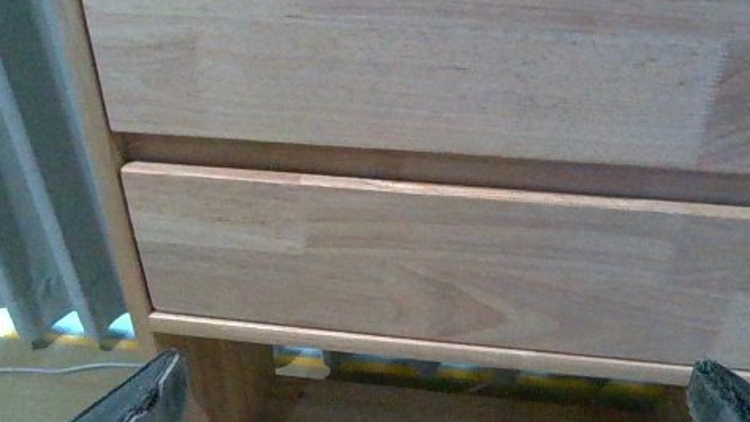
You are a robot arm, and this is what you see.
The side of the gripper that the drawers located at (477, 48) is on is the right.
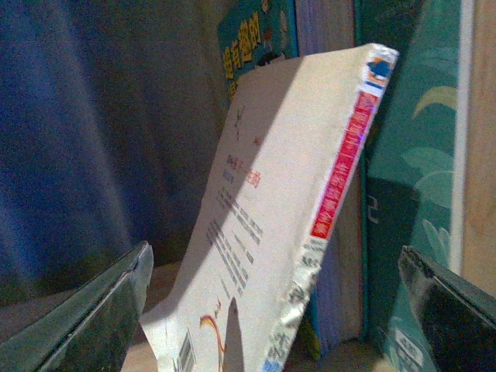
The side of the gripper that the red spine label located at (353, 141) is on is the right.
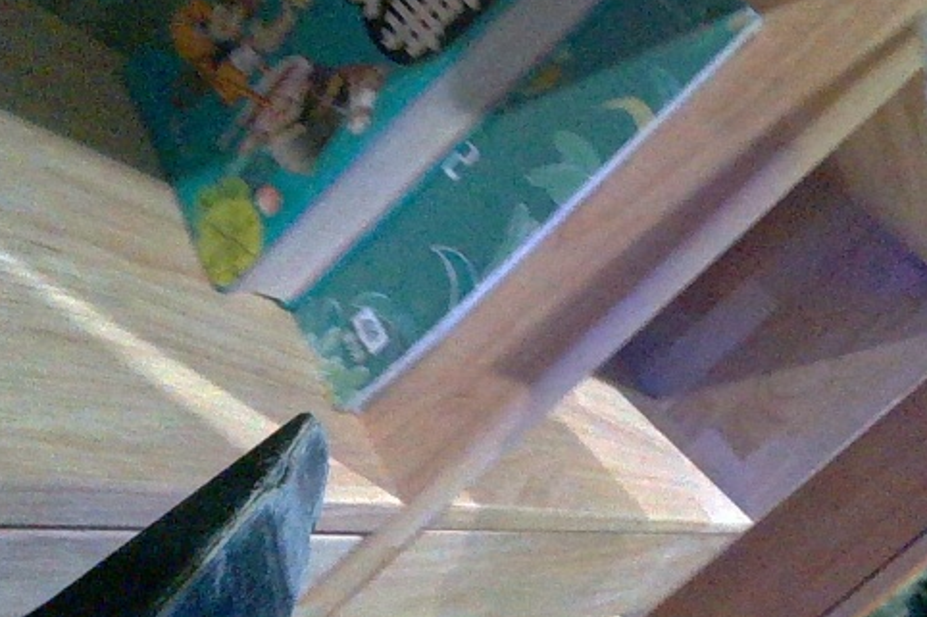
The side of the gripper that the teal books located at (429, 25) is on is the left.
